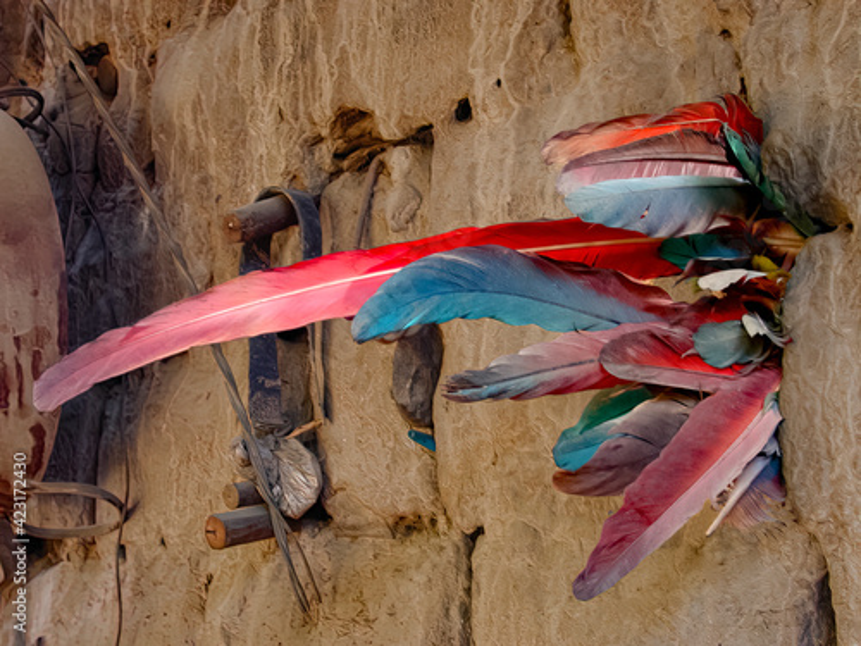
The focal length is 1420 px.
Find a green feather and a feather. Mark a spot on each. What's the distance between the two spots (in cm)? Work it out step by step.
Green feather: at (763, 183), depth: about 84.1 cm
Feather: at (319, 297), depth: about 89.0 cm
Offset across the image: about 27.6 cm
Depth offset = 89.0 - 84.1 = 4.9 cm
Total distance = sqrt(offset across the image^2 + depth offset^2) = sqrt(27.6^2 + 4.9^2) = 28.0 cm
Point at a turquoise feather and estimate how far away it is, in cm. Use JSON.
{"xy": [508, 295], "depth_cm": 83.8}
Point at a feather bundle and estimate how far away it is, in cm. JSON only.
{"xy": [579, 302], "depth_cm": 85.6}
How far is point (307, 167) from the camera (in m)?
1.31
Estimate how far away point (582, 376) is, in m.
0.85
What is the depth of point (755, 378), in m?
0.83
